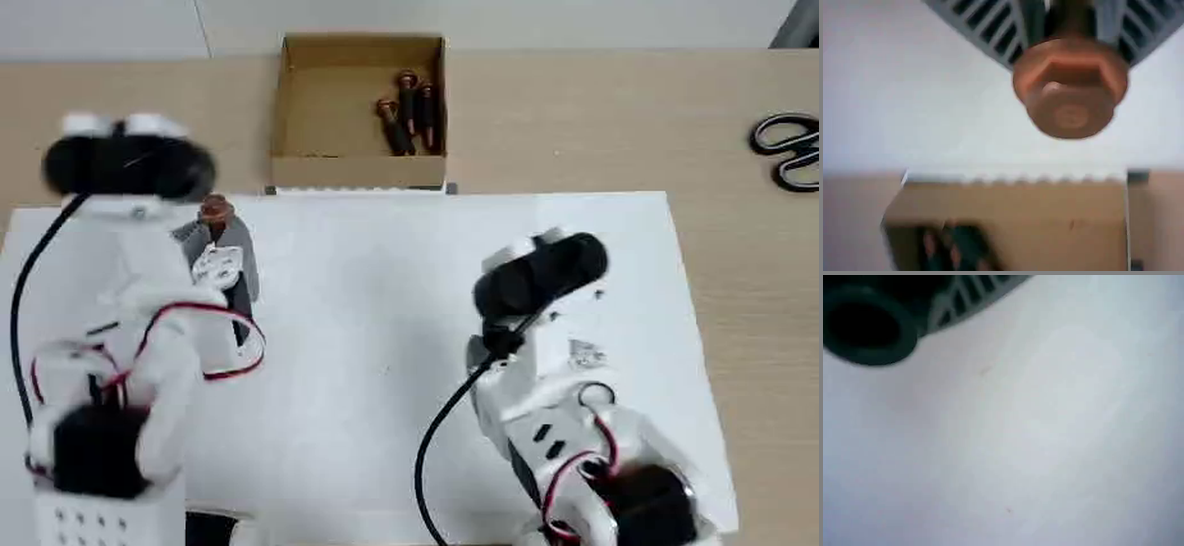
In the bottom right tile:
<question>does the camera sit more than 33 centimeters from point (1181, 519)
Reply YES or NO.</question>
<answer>NO</answer>
